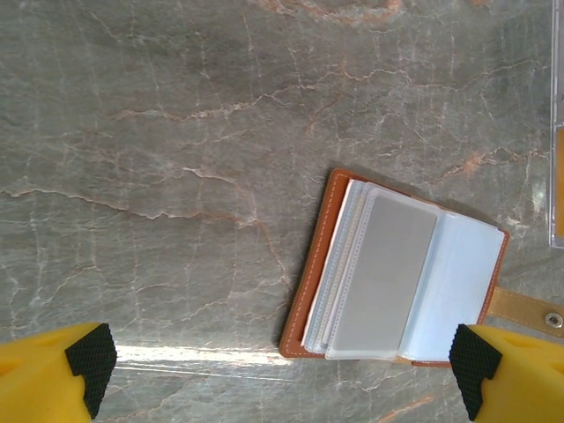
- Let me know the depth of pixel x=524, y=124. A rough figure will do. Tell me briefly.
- The depth is 24 cm.
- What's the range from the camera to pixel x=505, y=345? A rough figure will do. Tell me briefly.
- 8 cm, roughly.
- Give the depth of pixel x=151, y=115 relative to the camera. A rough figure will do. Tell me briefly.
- Somewhere near 14 cm.
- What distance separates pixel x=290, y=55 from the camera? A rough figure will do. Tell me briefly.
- Somewhere near 16 cm.
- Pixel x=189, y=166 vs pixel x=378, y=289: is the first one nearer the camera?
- yes
